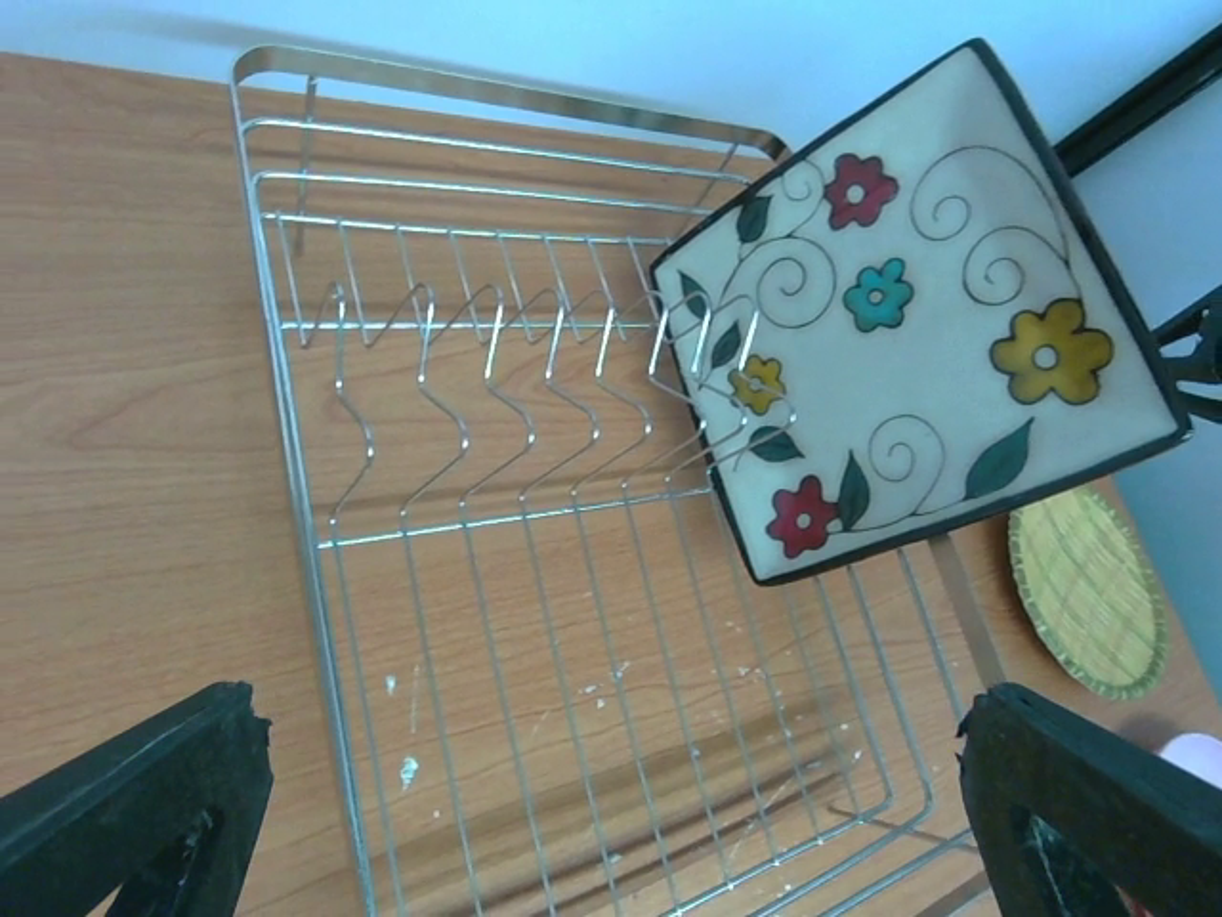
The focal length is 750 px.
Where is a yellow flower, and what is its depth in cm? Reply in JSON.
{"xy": [1051, 354], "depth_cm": 33.0}
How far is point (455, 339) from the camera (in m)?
0.421
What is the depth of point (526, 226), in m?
0.476
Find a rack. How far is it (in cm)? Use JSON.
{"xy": [587, 725], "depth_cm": 37.4}
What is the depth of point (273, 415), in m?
0.359
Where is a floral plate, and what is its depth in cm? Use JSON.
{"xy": [913, 348], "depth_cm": 36.9}
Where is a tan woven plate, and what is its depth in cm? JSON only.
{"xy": [1083, 574], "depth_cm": 60.0}
